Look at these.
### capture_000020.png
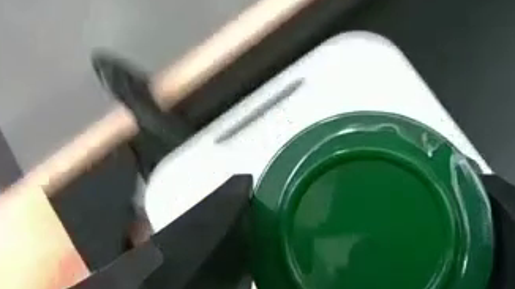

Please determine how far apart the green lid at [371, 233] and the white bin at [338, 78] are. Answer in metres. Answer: 0.148 m
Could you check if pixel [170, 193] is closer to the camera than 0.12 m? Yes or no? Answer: no
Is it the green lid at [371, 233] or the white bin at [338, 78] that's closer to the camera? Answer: the green lid
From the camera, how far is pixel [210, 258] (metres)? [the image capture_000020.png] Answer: 0.074 m
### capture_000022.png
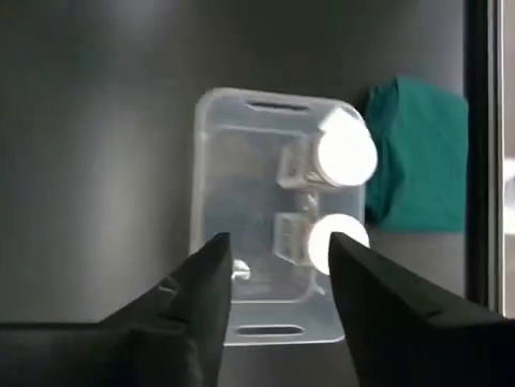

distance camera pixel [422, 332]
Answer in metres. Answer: 0.061 m
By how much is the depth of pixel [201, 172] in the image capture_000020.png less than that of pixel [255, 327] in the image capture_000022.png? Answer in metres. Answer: 0.050 m
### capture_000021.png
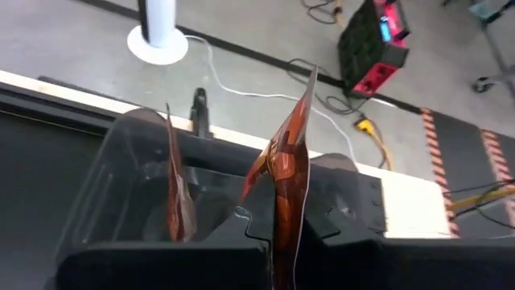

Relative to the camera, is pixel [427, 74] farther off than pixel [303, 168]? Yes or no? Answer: yes
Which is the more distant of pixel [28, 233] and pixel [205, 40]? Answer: pixel [205, 40]
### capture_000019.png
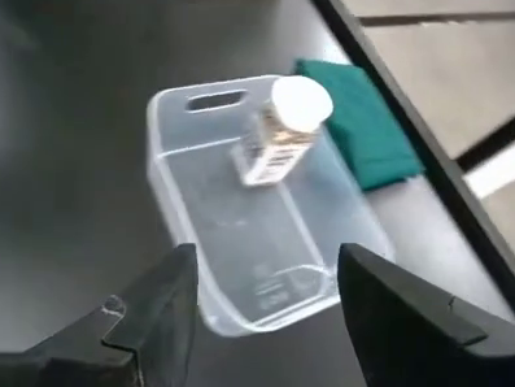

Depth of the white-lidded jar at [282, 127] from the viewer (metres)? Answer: 0.344 m
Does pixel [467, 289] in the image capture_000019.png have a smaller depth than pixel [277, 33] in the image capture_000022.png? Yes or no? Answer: no
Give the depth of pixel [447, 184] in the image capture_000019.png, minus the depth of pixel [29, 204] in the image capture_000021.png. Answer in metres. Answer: 0.276 m
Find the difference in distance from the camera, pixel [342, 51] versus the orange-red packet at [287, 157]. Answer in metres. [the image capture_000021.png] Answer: 1.710 m
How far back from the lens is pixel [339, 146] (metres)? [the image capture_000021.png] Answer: 1.490 m
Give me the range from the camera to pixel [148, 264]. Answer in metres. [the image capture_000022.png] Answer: 0.332 m
